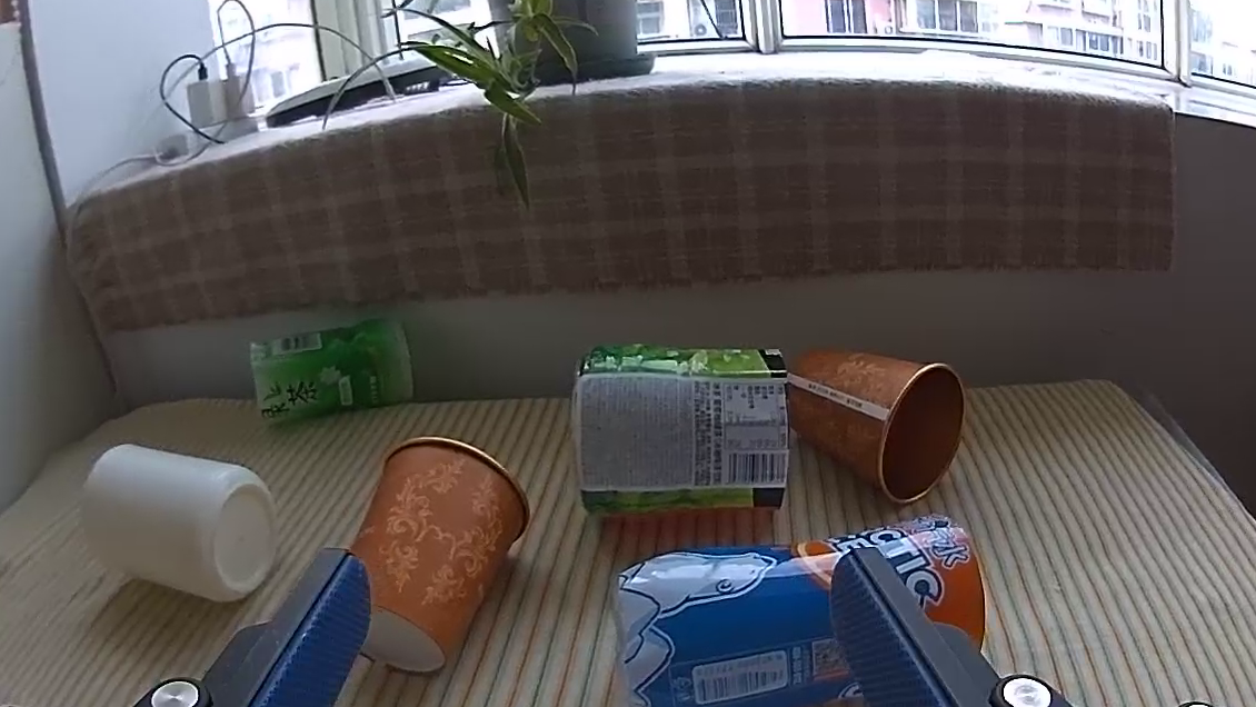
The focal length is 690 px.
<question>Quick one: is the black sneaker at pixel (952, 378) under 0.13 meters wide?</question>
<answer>not in view</answer>
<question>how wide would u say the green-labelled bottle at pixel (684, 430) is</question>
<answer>0.09 meters</answer>
